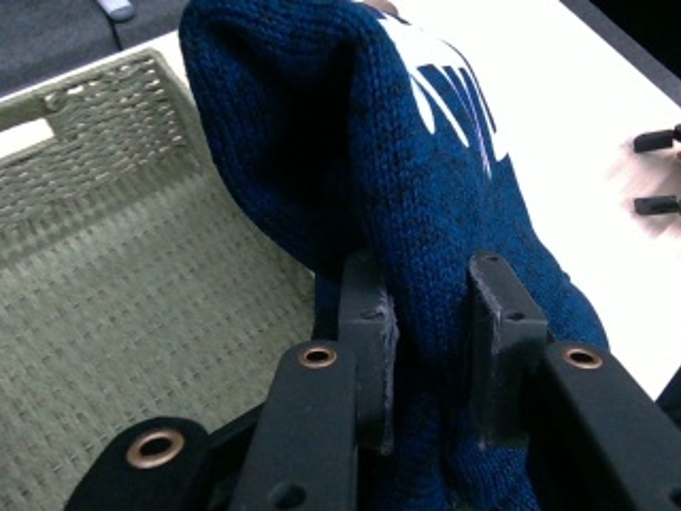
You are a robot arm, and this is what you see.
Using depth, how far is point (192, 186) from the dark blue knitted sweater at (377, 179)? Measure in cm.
Looks like 38.0 cm.
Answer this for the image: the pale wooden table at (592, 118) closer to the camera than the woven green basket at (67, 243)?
no
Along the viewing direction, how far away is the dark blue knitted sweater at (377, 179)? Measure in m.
I'd estimate 0.083 m.
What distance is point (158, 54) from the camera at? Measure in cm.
The camera is 35.1 cm from point (158, 54).
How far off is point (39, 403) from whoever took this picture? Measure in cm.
I'd say 34.8 cm.
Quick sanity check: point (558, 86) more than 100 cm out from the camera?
no
